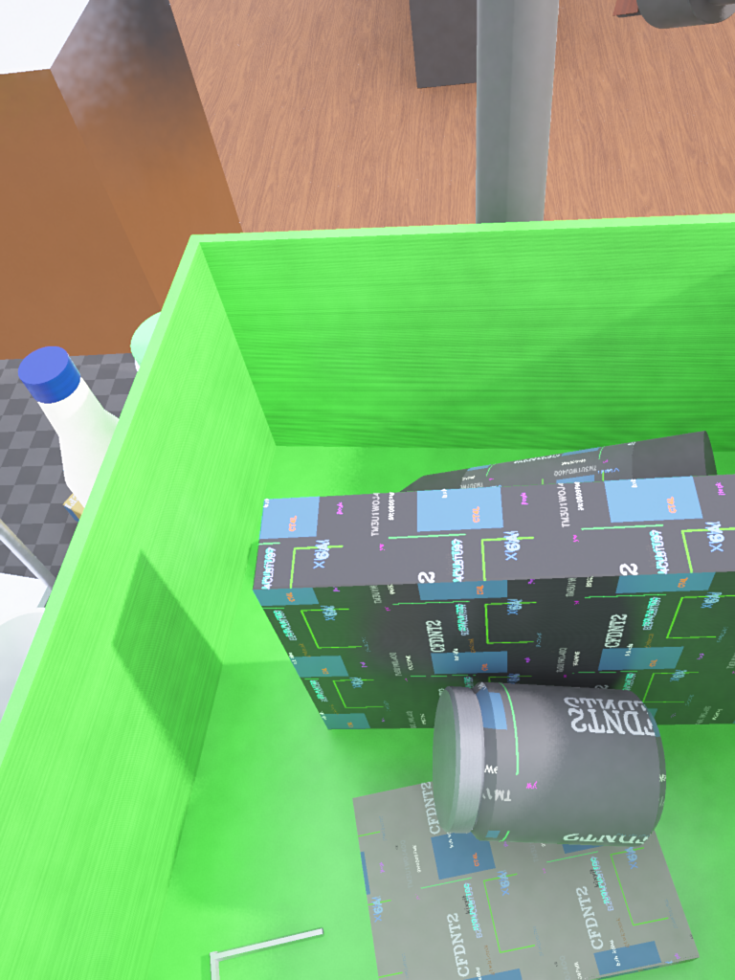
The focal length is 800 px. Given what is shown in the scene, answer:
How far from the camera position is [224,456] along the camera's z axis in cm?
58.2

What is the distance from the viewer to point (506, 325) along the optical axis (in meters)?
0.55

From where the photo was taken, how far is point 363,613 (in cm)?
40.3

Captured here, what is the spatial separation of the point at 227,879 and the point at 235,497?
0.26m

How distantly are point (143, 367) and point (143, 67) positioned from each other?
1.24 m

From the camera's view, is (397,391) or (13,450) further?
(13,450)

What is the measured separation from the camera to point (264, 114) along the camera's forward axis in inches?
107.80

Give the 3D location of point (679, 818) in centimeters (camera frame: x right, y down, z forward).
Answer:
(18.9, 19.9, 48.6)

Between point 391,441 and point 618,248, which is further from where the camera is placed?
point 391,441

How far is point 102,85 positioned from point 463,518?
1225 millimetres

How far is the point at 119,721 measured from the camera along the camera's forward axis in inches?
17.18

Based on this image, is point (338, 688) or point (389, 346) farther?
point (389, 346)

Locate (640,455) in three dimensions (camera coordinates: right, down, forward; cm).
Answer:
(16.3, -2.1, 47.7)

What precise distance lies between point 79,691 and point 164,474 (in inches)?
5.57

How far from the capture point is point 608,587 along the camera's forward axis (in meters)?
0.37

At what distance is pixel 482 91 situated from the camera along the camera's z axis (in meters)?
0.49

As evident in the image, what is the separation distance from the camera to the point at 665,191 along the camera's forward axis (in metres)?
2.20
